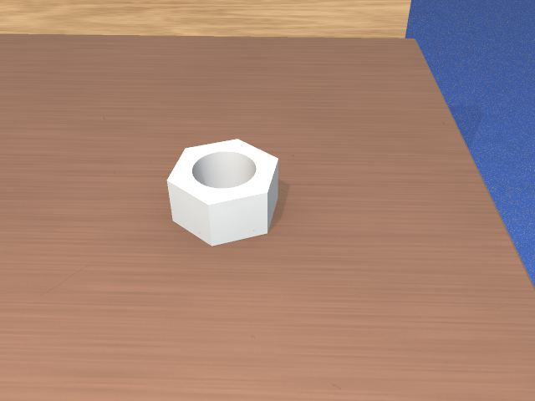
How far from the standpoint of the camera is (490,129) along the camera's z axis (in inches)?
70.33

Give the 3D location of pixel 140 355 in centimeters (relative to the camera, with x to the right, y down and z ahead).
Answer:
(-3.9, 4.8, 16.4)

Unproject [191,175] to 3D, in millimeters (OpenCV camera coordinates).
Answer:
(-29, -9, 203)

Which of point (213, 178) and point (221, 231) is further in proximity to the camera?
point (213, 178)

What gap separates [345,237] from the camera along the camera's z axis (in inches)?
8.10

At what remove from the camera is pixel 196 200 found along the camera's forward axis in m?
0.193

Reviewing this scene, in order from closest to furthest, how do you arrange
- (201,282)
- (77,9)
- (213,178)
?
(201,282) → (213,178) → (77,9)

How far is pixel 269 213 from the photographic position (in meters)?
0.206

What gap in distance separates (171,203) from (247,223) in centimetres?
3.1

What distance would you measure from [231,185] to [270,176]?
2.9 centimetres

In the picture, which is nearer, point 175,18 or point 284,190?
point 284,190

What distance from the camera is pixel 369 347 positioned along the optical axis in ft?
0.546

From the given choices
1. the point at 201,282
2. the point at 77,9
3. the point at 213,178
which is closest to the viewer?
the point at 201,282

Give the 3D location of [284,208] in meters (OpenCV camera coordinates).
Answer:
(0.007, 0.003, 0.220)

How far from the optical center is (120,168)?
0.242 m

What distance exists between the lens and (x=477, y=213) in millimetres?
217

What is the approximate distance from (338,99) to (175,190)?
5.07 inches

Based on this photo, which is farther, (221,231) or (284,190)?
(284,190)

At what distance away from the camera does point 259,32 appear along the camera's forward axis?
44.0 cm

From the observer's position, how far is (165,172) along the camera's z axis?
23.9 cm

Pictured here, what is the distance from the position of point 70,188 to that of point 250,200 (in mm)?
86

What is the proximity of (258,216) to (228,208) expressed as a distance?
0.013 meters

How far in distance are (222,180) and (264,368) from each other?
0.089 metres
